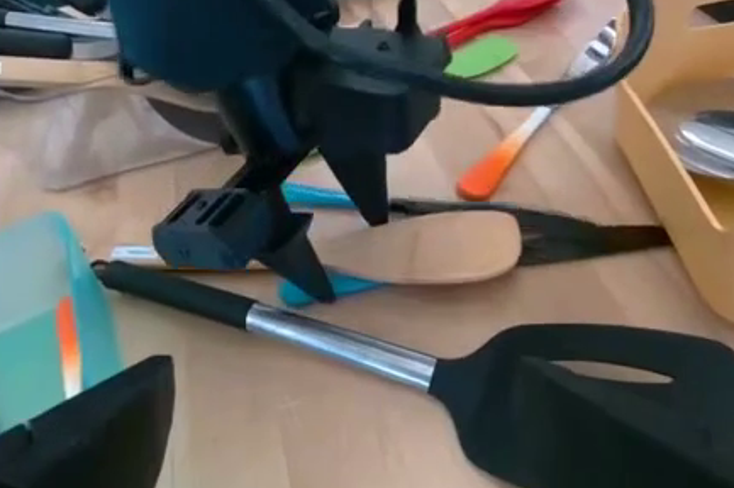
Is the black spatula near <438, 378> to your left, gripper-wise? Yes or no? no
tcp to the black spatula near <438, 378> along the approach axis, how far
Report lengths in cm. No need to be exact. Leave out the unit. 14
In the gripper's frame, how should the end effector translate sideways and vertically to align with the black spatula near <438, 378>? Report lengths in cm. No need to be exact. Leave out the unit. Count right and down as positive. (6, 8)
